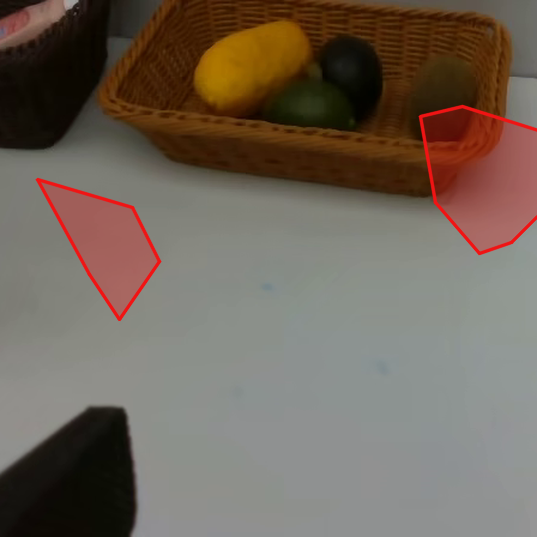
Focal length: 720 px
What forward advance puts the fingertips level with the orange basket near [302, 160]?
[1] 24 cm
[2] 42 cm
[2]
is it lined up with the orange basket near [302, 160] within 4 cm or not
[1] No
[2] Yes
[1]
